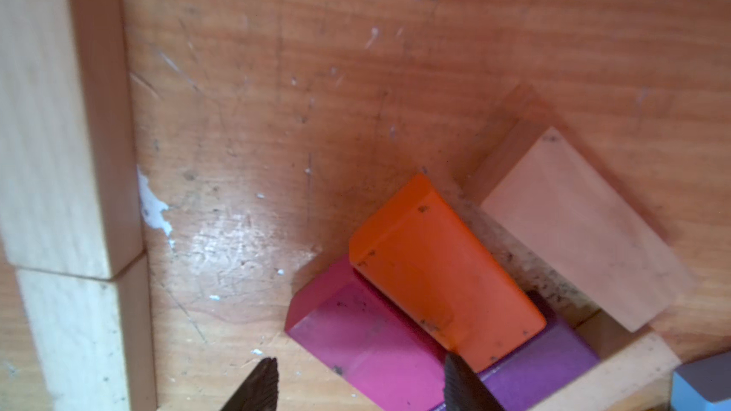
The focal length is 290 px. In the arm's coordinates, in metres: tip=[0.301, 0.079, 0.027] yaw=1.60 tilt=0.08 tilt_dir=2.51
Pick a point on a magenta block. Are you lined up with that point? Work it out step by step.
Magenta block: pixel (350, 337)
Going straight down, the gripper lands at: (363, 374)
Error right in the image ≈ -0.005 m
Error up in the image ≈ 0.016 m
Image right, in the arm's axes = (cos(yaw), sin(yaw)) = (cos(1.60), sin(1.60)) = (-0.029, 1.000)
Image up, in the arm's axes = (-sin(yaw), cos(yaw)) = (-1.000, -0.029)
Move = error right * image right + error up * image up = -0.005 * (-0.029, 1.000) + 0.016 * (-1.000, -0.029) = (-0.016, -0.005) m
New position = tip + move = (0.301, 0.079) + (-0.016, -0.005) = (0.285, 0.074) m
Distance to move = sqrt((-0.016)^2 + (-0.005)^2) = 0.017 m
Lined up (within 0.02 m)? 0.017 < 0.02, so yes
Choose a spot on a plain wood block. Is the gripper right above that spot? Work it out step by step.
Plain wood block: pixel (580, 231)
Going straight down, the gripper lands at: (363, 374)
Error right in the image ≈ 0.059 m
Error up in the image ≈ 0.048 m
Image right, in the arm's axes = (cos(yaw), sin(yaw)) = (cos(1.60), sin(1.60)) = (-0.029, 1.000)
Image up, in the arm's axes = (-sin(yaw), cos(yaw)) = (-1.000, -0.029)
Move = error right * image right + error up * image up = 0.059 * (-0.029, 1.000) + 0.048 * (-1.000, -0.029) = (-0.050, 0.058) m
New position = tip + move = (0.301, 0.079) + (-0.050, 0.058) = (0.251, 0.137) m
Distance to move = sqrt((-0.050)^2 + 0.058^2) = 0.077 m
Lined up (within 0.02 m)? 0.077 >= 0.02, so no
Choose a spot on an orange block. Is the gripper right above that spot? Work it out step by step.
Orange block: pixel (443, 271)
Going straight down, the gripper lands at: (363, 374)
Error right in the image ≈ 0.022 m
Error up in the image ≈ 0.038 m
Image right, in the arm's axes = (cos(yaw), sin(yaw)) = (cos(1.60), sin(1.60)) = (-0.029, 1.000)
Image up, in the arm's axes = (-sin(yaw), cos(yaw)) = (-1.000, -0.029)
Move = error right * image right + error up * image up = 0.022 * (-0.029, 1.000) + 0.038 * (-1.000, -0.029) = (-0.039, 0.021) m
New position = tip + move = (0.301, 0.079) + (-0.039, 0.021) = (0.262, 0.100) m
Distance to move = sqrt((-0.039)^2 + 0.021^2) = 0.044 m
Lined up (within 0.02 m)? 0.044 >= 0.02, so no
